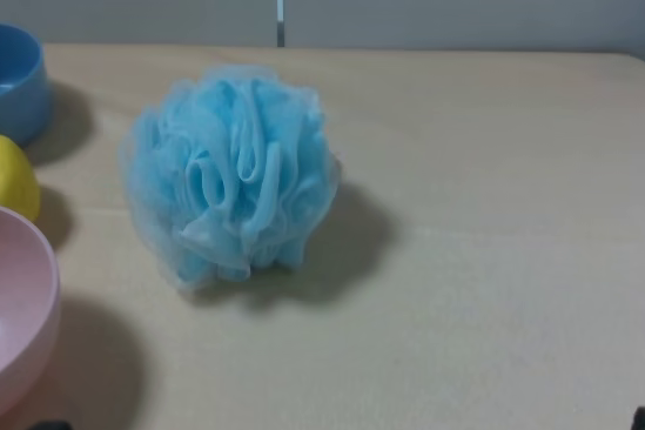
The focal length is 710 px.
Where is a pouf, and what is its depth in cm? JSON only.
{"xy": [236, 175], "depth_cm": 43.2}
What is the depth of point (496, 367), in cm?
45.2
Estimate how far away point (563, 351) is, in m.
0.462
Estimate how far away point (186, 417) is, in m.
0.422
